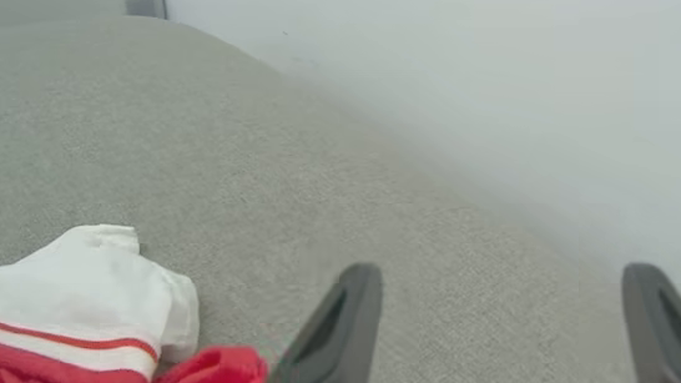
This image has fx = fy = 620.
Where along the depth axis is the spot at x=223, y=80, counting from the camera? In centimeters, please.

57.9 cm

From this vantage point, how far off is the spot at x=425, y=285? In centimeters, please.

34.7 cm

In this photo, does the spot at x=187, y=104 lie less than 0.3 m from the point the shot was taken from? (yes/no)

no

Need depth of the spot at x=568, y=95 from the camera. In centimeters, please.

52.9 cm

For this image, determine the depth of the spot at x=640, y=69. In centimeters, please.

46.6 cm

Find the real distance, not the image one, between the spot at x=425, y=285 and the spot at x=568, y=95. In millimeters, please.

277 mm

